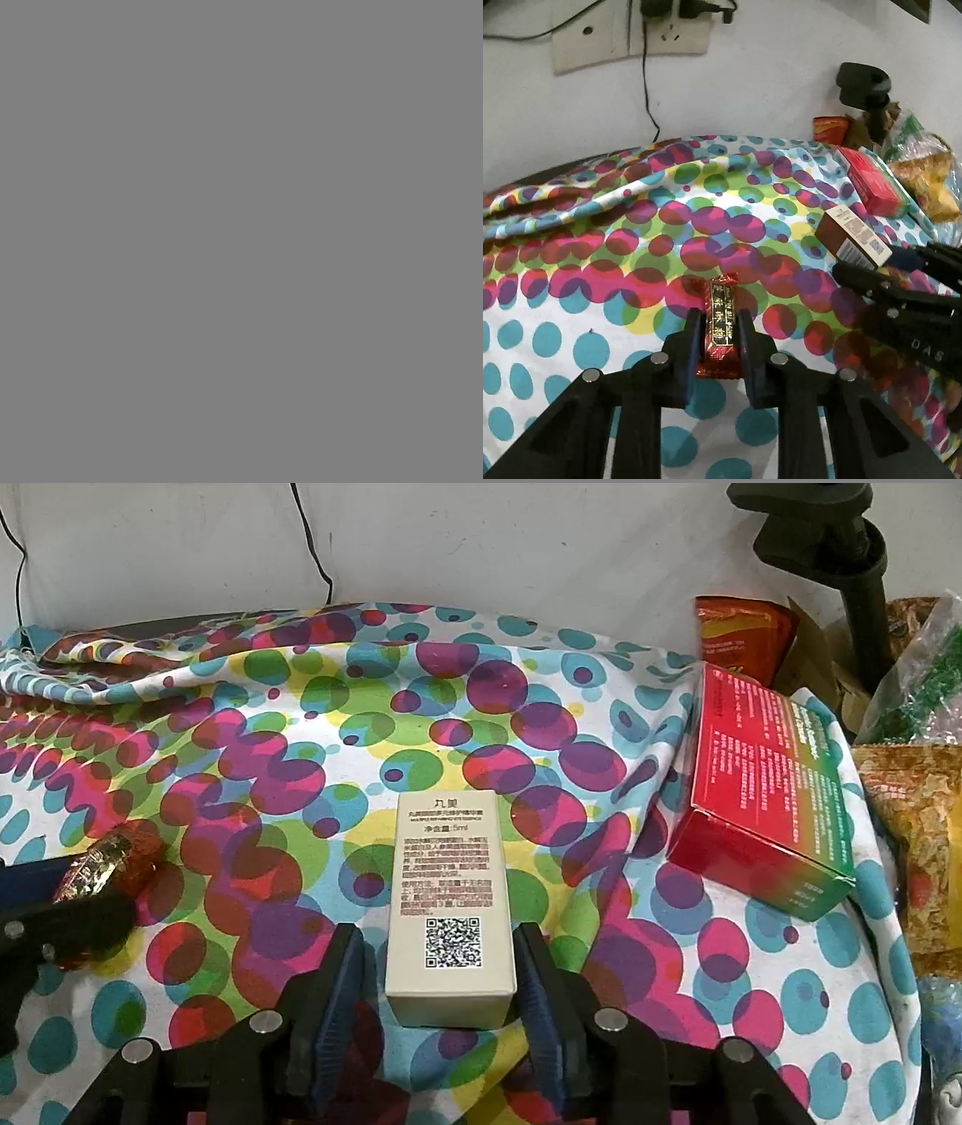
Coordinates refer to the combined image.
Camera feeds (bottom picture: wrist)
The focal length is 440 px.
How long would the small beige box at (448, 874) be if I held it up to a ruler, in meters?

Looks like 0.064 meters.

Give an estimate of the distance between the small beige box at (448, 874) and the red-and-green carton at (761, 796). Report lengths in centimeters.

I'd say 11.7 centimeters.

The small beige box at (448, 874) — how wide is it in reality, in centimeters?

Maybe 2.8 centimeters.

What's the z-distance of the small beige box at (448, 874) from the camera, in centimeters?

Around 10.9 centimeters.

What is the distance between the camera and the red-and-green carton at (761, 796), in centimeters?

Looks like 12.7 centimeters.

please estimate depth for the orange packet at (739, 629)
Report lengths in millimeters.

The orange packet at (739, 629) sits about 215 millimeters away.

